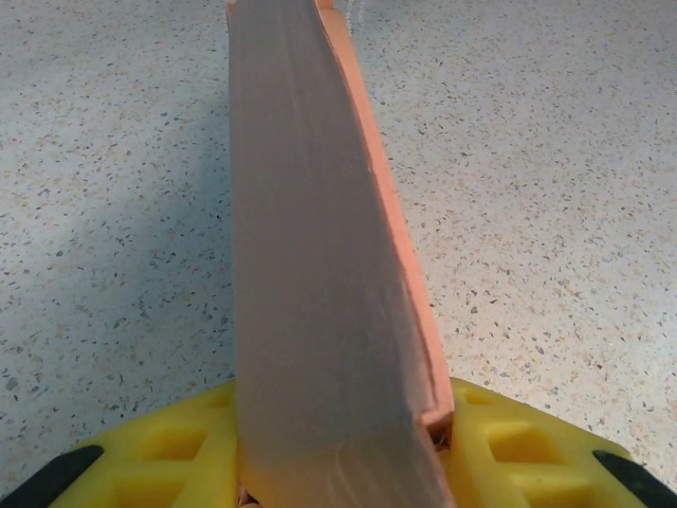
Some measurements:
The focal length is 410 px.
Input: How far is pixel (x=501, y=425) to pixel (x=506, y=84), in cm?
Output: I'd say 30.5cm.
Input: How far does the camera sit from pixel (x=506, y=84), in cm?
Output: Maybe 31.0cm.
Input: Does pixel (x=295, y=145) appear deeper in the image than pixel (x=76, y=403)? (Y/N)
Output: N
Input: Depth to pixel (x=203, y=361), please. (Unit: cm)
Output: Roughly 17.6cm from the viewpoint.
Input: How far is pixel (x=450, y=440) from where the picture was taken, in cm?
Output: About 6.7cm from the camera.
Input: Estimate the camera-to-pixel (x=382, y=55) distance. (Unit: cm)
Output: 31.8cm.
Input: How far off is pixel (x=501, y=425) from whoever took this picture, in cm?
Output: I'd estimate 7.0cm.
